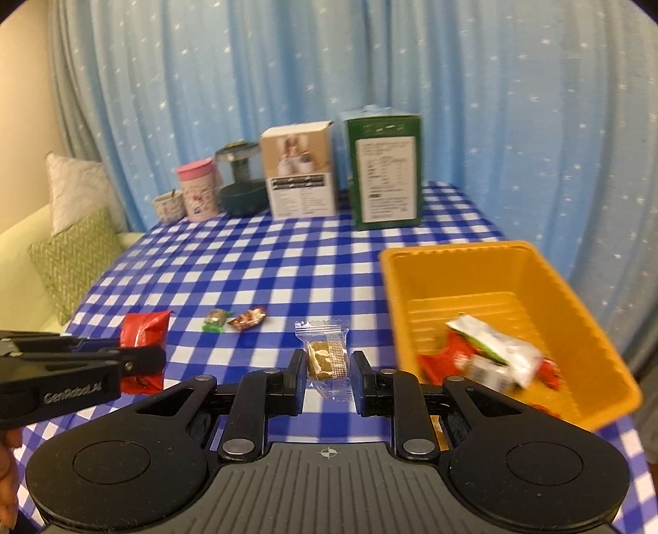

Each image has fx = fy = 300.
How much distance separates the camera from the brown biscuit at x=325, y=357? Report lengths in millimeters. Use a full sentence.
Judging by eye, the brown biscuit at x=325, y=357 is 133 millimeters from the camera.
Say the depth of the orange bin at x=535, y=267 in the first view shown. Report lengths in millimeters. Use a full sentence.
From where the picture was taken, the orange bin at x=535, y=267 in the first view shown is about 329 millimeters away.
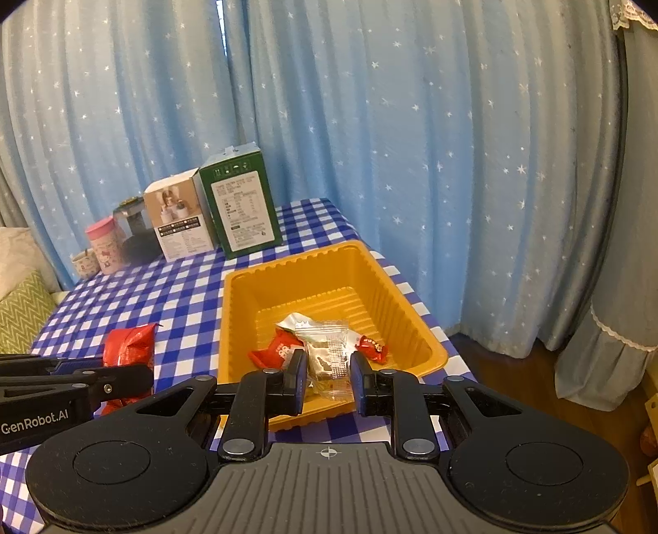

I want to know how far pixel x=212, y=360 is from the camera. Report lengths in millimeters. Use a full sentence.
The distance from the camera to pixel x=212, y=360 is 399 millimeters.
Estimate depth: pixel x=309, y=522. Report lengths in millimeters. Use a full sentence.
The distance from the camera to pixel x=309, y=522 comes out to 38 millimeters.
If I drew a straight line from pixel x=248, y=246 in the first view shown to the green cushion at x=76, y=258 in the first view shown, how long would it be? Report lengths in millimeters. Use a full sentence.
The distance of pixel x=248, y=246 in the first view shown from the green cushion at x=76, y=258 in the first view shown is about 958 millimeters.
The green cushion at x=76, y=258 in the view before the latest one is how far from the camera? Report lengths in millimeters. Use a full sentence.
The depth of the green cushion at x=76, y=258 in the view before the latest one is 941 millimeters.
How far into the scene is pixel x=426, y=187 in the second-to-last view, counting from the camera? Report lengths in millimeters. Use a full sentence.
From the lens, pixel x=426, y=187 in the second-to-last view is about 729 millimeters away.
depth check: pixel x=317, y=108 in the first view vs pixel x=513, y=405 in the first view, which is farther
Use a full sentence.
Looking at pixel x=317, y=108 in the first view and pixel x=513, y=405 in the first view, the one further back is pixel x=317, y=108 in the first view.
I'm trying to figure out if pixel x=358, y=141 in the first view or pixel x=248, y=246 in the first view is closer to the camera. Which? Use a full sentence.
Between pixel x=358, y=141 in the first view and pixel x=248, y=246 in the first view, the one that comes first in depth is pixel x=358, y=141 in the first view.
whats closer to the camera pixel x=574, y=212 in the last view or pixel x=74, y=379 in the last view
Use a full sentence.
Pixel x=574, y=212 in the last view and pixel x=74, y=379 in the last view differ in depth, and the closer of them is pixel x=74, y=379 in the last view.
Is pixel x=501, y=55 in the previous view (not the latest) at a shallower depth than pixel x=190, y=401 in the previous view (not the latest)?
no
